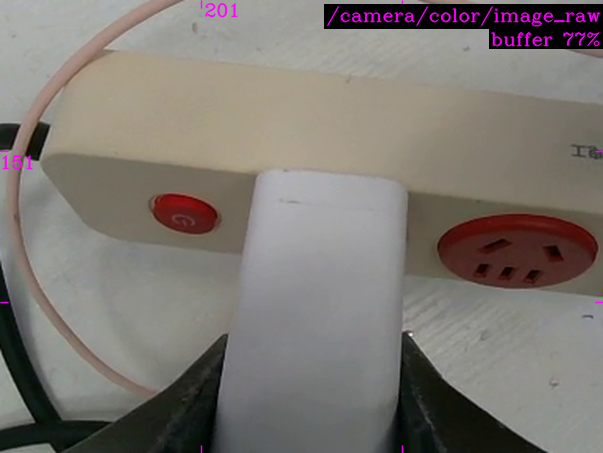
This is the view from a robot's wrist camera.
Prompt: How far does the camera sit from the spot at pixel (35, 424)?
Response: 0.209 metres

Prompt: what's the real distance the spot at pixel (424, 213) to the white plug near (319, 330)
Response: 0.040 metres

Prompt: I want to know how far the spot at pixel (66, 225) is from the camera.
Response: 0.219 metres

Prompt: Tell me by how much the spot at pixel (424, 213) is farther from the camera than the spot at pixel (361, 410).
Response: 0.031 metres

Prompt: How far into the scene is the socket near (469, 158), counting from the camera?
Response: 0.126 metres

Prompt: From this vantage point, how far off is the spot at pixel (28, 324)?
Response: 0.215 metres

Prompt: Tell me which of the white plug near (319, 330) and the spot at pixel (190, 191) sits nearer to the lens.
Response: The white plug near (319, 330)

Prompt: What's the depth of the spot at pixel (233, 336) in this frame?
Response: 0.107 metres

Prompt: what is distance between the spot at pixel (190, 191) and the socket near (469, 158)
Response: 0.061 metres

